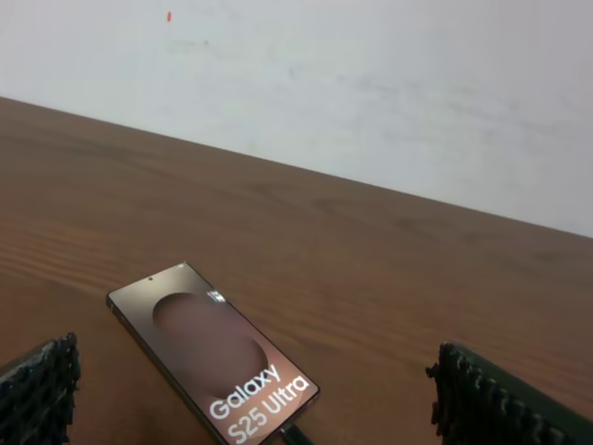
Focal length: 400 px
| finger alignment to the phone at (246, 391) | left 1 cm / down 15 cm |
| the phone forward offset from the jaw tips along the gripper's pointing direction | 12 cm |
